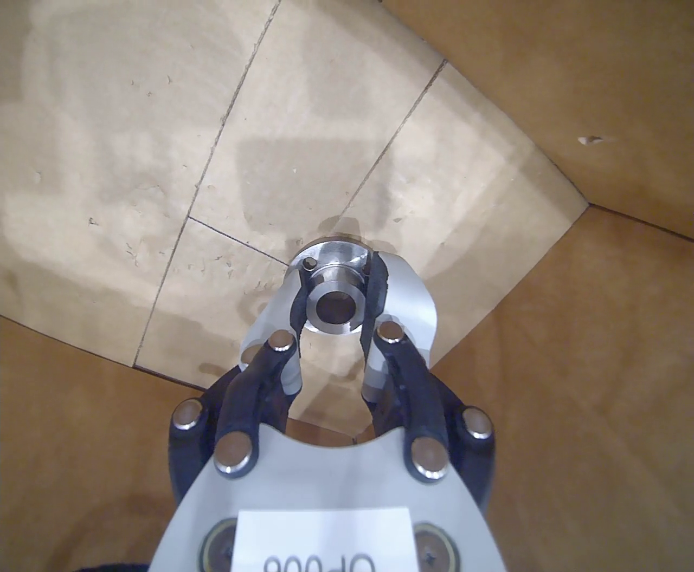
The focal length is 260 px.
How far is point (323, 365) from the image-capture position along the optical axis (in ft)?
0.53

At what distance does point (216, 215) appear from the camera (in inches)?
4.59

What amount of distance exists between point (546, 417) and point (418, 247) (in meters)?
0.10

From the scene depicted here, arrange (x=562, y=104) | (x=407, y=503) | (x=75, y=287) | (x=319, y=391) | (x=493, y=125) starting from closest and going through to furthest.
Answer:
(x=407, y=503), (x=562, y=104), (x=493, y=125), (x=75, y=287), (x=319, y=391)

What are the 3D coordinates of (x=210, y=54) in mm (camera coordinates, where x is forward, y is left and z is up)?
(89, 45, 78)

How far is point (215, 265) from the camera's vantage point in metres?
0.13

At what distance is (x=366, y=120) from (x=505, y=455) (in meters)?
0.16

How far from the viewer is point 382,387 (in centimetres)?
8.5

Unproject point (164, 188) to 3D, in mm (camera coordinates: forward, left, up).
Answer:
(109, 73, 36)

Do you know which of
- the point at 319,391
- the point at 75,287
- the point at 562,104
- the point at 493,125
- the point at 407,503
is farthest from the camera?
the point at 319,391

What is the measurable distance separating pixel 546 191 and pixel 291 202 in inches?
4.87

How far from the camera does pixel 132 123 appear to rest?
0.10 meters

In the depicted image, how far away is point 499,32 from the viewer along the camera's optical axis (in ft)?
0.22

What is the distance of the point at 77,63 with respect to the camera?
85mm

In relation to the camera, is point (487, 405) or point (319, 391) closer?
point (487, 405)

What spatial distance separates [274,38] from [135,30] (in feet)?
0.16

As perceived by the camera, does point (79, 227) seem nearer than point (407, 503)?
No

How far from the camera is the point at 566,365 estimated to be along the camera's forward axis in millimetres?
110

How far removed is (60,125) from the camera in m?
0.09

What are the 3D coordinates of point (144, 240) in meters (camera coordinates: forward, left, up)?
(0.119, 0.089, 0.016)

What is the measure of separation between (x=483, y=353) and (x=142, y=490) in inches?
7.44

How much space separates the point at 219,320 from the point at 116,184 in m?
0.08

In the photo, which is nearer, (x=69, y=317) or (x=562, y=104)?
(x=562, y=104)
